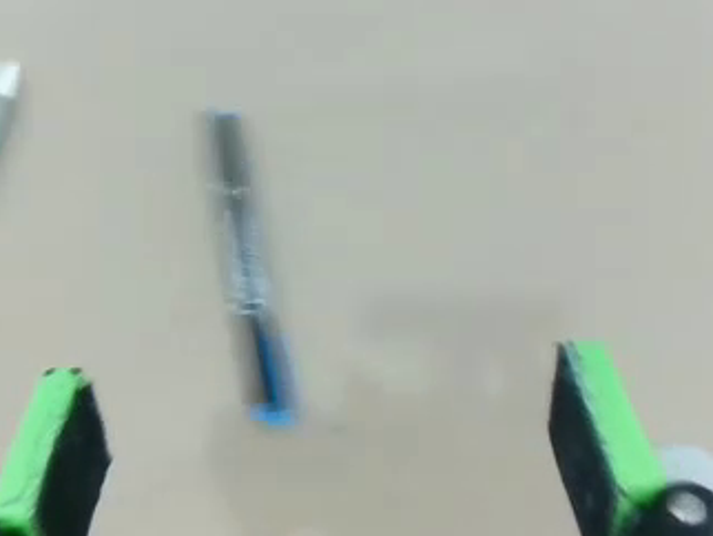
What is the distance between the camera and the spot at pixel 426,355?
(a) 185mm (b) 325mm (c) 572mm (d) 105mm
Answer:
b
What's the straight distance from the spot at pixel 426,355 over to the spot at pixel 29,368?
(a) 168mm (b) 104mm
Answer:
a
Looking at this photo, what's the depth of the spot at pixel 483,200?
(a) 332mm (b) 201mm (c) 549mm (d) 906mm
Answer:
a
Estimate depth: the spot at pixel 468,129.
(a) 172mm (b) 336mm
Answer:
b
